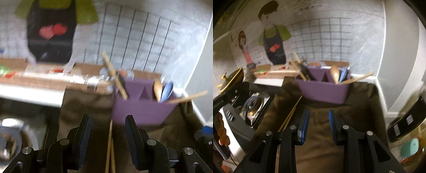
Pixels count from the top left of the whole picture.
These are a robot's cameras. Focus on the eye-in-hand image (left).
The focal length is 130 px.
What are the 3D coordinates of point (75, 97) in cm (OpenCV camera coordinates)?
(-9.7, 3.4, 39.4)

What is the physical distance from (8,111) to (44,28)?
28.1 cm

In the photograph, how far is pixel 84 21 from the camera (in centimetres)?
32.0

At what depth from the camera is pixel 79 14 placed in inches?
12.05

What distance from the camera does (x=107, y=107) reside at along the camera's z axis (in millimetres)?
400

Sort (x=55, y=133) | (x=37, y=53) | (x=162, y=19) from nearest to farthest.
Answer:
(x=55, y=133), (x=162, y=19), (x=37, y=53)

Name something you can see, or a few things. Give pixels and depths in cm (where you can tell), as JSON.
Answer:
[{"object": "purple plastic utensil caddy", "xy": [139, 110], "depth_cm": 32.5}, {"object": "steel gas burner", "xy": [1, 143]}]

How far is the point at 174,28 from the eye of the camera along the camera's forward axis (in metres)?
0.337

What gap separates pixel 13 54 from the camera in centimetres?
35.1

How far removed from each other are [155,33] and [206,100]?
301 mm

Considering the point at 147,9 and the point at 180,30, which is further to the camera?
the point at 180,30

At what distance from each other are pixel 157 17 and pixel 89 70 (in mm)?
276

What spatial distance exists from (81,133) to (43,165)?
3.8cm

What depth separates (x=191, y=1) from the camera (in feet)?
0.906

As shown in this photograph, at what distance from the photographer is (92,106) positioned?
0.391 m

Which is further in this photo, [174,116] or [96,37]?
[174,116]

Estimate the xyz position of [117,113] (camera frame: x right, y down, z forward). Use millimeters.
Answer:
(30, 71, 333)

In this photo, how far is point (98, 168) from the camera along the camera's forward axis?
24.1cm
